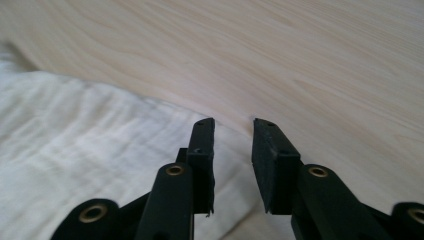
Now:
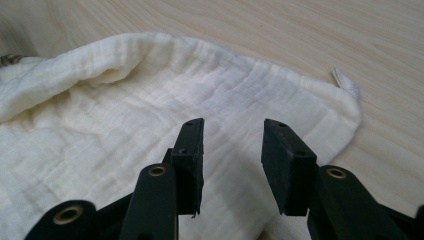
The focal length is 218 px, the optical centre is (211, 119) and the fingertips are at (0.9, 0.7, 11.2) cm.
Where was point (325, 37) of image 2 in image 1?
[248, 74]
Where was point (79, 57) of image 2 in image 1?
out of view
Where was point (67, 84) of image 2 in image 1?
out of view
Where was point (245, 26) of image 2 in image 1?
[169, 64]
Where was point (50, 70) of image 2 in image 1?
out of view
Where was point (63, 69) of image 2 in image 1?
out of view
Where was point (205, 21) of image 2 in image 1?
[130, 60]
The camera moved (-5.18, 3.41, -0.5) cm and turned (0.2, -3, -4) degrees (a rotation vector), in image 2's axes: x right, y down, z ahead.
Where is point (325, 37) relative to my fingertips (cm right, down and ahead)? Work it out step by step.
Same point in image 1: (248, 74)
Lens distortion: small
With the camera's turn undone = (248, 74) rotated by (-0.2, 3, 4) degrees = (263, 77)
Disparity in x = 263 − 325 = -62 px
Pixels from centre = 263 − 211 = 52 px
Depth = (focal length × move right − pixels from centre × move ahead) ÷ disparity = (218 × (-5.18) − 52 × (-0.5)) ÷ (-62) = (-1129.24 − (-26)) ÷ (-62) = -1103.24 ÷ (-62) = 17.8 cm
Right of the camera = (x − centre x) × depth ÷ focal length = (325 − 211) × 17.8 ÷ 218 = 9.3 cm
Down from the camera = (y − centre y) × depth ÷ focal length = (37 − 119) × 17.8 ÷ 218 = -6.7 cm
From the fingertips = (right, down, depth) − fingertips = (9.3, -6.7, 17.8) − (0.9, 0.7, 11.2) = (8.4, -7.4, 6.6) cm
Between the fingers? no
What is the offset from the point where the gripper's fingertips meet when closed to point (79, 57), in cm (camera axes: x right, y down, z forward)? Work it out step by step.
Same point in image 1: out of view, so can't triangulate
Depth ≈ 14.8 cm
Right of the camera ≈ -9.1 cm
Down from the camera ≈ -4.3 cm
From the fingertips = (right, down, depth) − fingertips = (-9.1, -4.3, 14.8) − (0.9, 0.7, 11.2) = (-10.0, -5.0, 3.6) cm
Between the fingers? no
